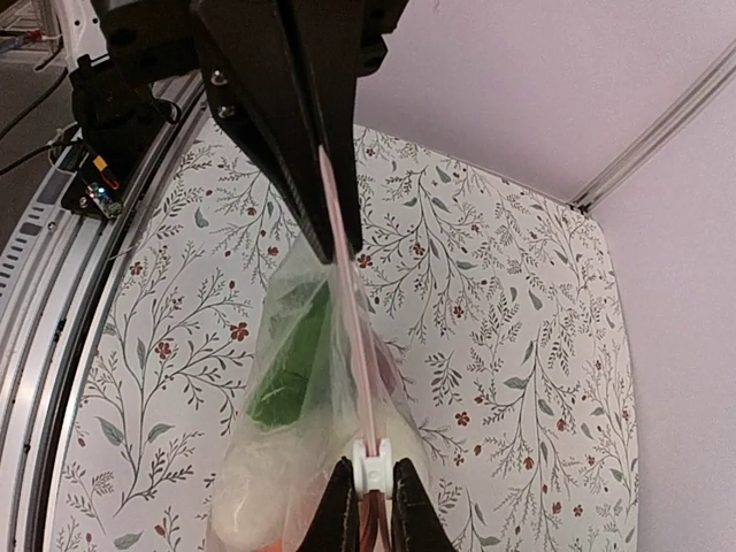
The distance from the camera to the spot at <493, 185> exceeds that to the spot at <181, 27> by 51.4 centimeters.
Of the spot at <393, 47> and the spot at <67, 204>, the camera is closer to the spot at <67, 204>.
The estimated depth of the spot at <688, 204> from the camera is 46.9 centimeters.
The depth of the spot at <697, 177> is 45.5 centimeters.
